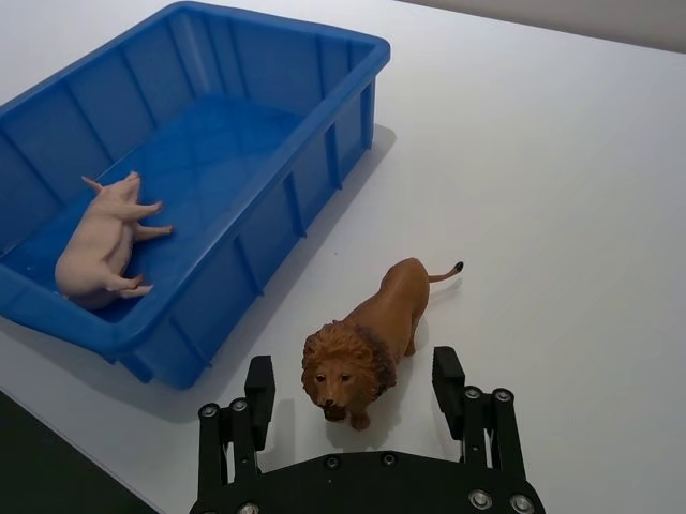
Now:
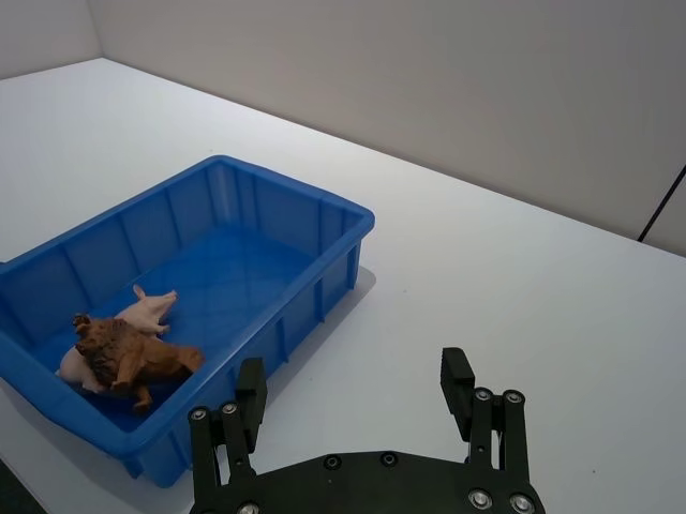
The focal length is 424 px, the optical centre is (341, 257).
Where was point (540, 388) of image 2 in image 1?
[610, 230]
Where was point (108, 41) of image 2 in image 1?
out of view
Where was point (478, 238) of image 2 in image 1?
[511, 76]
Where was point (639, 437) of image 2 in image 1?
out of view
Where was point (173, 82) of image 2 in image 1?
out of view
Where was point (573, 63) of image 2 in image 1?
out of view
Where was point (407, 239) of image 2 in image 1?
[426, 87]
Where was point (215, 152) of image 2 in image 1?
hidden
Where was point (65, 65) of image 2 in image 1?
out of view
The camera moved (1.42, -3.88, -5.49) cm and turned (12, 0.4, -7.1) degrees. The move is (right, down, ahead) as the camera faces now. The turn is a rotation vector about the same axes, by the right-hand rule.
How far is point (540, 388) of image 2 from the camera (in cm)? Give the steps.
In image 1: (610, 230)
Lens distortion: small
Without the rotation = (610, 230) rotated by (-12, -0.4, 7.1) degrees = (606, 353)
Shift in x = 606 - 540 = 66 px
Pixels from centre = 606 - 341 = 265 px
Depth = (focal length * move right - pixels from centre * move ahead) / shift = (424 * 1.42 - 265 * (-5.49)) / 66 = (602.08 - (-1454.85)) / 66 = 2056.93 / 66 = 31.2 cm
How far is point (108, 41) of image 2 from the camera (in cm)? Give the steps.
In image 1: out of view, so can't triangulate
Depth ~ 79.6 cm
